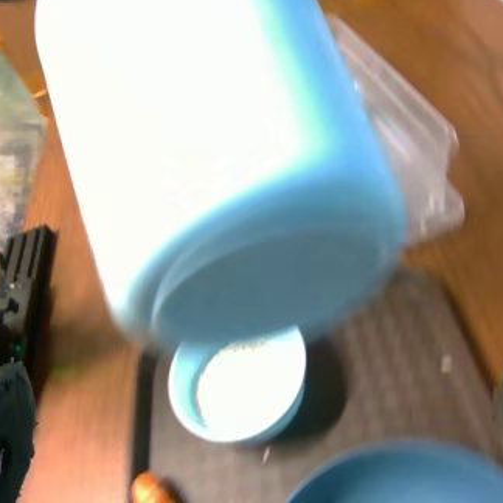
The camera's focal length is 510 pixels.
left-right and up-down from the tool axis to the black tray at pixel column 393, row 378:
114 mm to the right, 226 mm down
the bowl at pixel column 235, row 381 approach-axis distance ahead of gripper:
282 mm
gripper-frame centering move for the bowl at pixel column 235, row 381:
21 mm to the left, 249 mm down
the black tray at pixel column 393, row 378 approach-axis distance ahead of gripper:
261 mm
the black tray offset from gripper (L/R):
114 mm to the right
